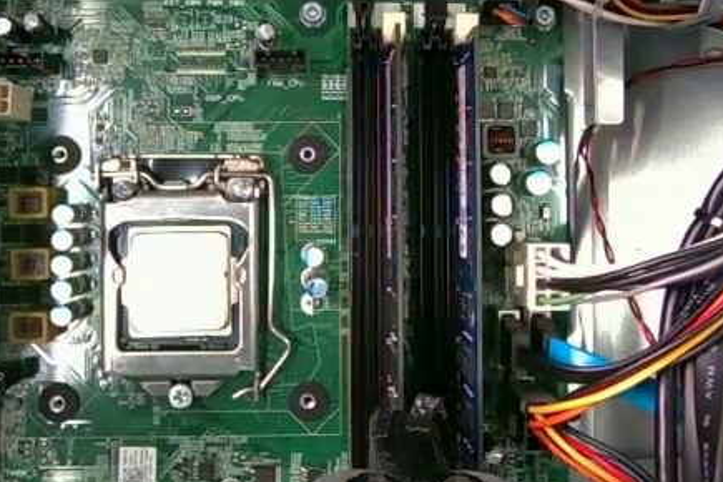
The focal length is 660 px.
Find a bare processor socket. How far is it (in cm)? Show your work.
Pixel: (181, 280)
Endpoints: (186, 156), (188, 382)
Size in pixels = sqrt((188 - 186)**2 + (382 - 156)**2) = 226 px
Physical size ~ 6.8 cm
Depth = focal length * physical size / size in pixels = 660 * 6.8 / 226 = 19.9 cm
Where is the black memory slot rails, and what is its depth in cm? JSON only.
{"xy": [369, 238], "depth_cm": 20.1}
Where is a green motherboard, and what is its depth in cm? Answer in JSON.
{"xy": [181, 72], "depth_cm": 20.4}
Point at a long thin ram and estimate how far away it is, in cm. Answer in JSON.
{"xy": [466, 238], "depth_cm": 18.8}
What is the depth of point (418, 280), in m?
0.202
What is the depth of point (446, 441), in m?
0.197
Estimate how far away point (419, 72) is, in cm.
19.7
